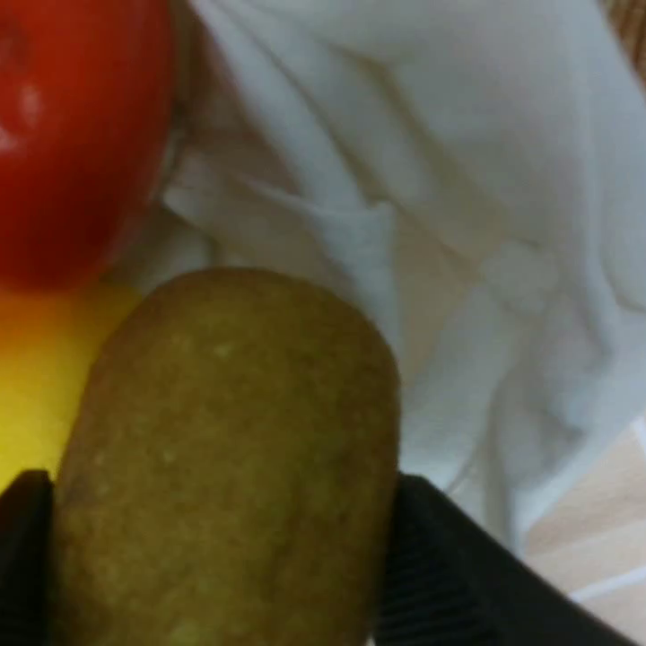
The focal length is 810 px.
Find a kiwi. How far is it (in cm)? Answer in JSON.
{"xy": [229, 472], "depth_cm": 9.3}
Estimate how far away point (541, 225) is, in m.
0.17
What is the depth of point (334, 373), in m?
0.10
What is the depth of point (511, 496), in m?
0.18
